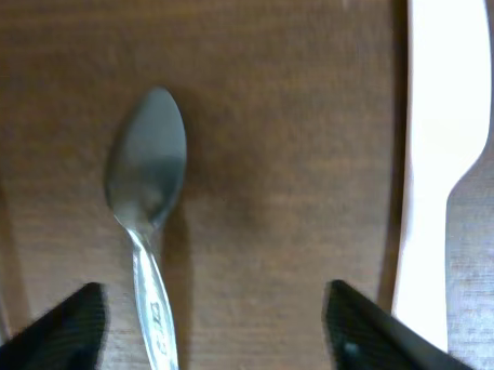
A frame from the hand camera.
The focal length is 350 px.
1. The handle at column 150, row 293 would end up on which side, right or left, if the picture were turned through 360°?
Left.
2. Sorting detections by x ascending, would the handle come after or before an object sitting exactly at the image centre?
Before.
